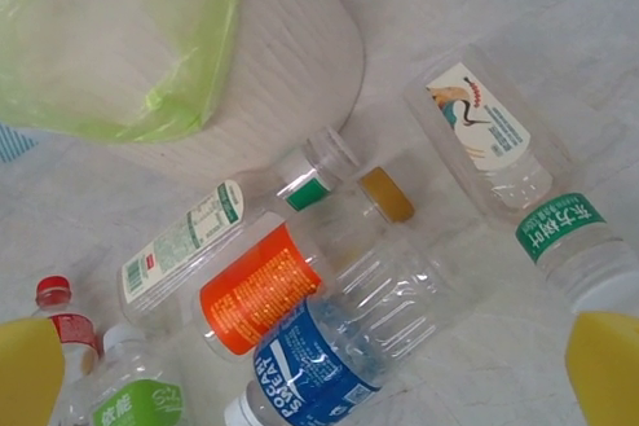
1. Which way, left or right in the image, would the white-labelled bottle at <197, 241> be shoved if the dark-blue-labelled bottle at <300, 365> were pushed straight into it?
Left.
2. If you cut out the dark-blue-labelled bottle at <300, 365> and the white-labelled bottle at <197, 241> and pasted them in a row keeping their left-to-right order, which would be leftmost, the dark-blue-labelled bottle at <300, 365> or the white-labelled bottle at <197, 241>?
The white-labelled bottle.
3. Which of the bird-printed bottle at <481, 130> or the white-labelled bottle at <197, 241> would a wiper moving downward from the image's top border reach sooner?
The bird-printed bottle.
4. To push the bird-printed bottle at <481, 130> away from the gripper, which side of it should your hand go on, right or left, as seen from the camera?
Left.
